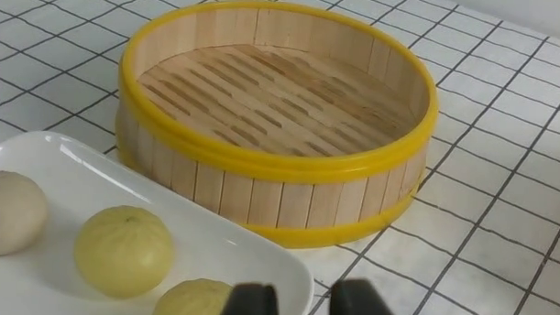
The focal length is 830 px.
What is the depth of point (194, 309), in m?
0.412
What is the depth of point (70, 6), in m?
0.782
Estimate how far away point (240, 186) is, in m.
0.503
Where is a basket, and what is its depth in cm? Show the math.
Position in the image: (276, 114)
Endpoints: (131, 40), (420, 182)
Size in pixels = sqrt((420 - 131)**2 + (182 - 40)**2) = 322 px
Physical size ~ 22.1 cm
Distance from the camera = focal length * physical size / size in pixels = 830 * 22.1 / 322 = 57.0 cm
